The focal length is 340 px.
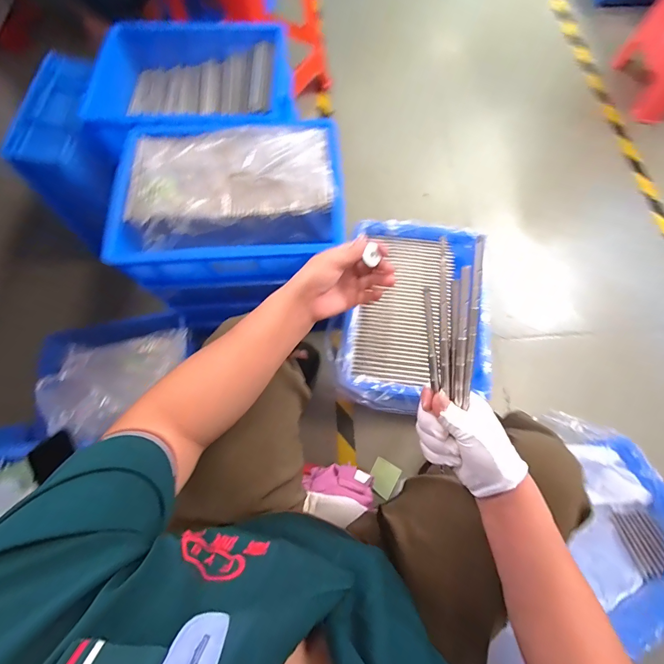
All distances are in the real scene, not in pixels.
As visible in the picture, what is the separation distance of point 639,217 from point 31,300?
186.3 centimetres

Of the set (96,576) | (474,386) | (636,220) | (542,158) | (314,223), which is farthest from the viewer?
(542,158)

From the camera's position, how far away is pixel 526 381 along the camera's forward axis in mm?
961

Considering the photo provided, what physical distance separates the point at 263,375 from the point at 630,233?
1.18 metres

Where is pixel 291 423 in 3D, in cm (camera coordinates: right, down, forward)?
(-6.1, 13.7, 52.2)

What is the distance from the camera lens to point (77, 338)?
0.81 metres

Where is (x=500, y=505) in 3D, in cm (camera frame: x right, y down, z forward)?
(17.1, 17.5, 34.8)

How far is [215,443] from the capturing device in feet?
1.36

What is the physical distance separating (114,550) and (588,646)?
38.6cm

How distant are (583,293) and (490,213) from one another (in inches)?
15.20

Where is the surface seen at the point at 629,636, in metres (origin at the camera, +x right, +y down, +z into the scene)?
(0.563, 0.573, 0.653)

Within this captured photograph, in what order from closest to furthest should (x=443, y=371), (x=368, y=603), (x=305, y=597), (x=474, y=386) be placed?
(x=305, y=597), (x=368, y=603), (x=443, y=371), (x=474, y=386)

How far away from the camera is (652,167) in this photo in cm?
123.0

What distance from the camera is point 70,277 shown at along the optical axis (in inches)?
42.75

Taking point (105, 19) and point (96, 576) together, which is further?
point (105, 19)

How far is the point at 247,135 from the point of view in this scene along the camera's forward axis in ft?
2.06

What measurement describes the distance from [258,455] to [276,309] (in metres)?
0.20

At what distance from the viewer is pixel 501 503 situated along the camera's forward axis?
1.138 feet

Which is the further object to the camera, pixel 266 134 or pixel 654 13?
pixel 654 13

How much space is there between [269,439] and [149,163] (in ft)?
1.80

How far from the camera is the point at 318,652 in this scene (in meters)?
0.24

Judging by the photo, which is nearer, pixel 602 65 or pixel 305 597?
pixel 305 597

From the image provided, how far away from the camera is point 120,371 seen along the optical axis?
0.78m
